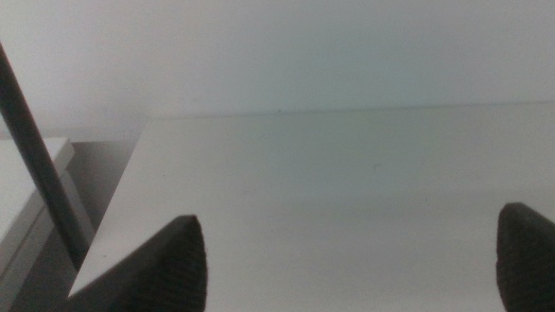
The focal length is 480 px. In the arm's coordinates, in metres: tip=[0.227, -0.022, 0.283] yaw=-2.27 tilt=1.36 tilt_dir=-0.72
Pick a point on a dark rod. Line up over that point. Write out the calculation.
Dark rod: pixel (17, 116)
Going straight down, the gripper lands: below the image
Gap right in the image ≈ -0.267 m
Gap up in the image ≈ 0.262 m
Image right, in the arm's axes = (cos(yaw), sin(yaw)) = (cos(-2.27), sin(-2.27)) = (-0.644, -0.765)
Image up, in the arm's axes = (-sin(yaw), cos(yaw)) = (0.765, -0.644)
Move = gap right × image right + gap up × image up = -0.267 × (-0.644, -0.765) + 0.262 × (0.765, -0.644) = (0.372, 0.036) m
New position = tip + move = (0.227, -0.022) + (0.372, 0.036) = (0.599, 0.014) m
Distance to move = √(0.372² + 0.036²) = 0.374 m
Lined up already (within 0.02 m)? 0.374 ≥ 0.02, so no
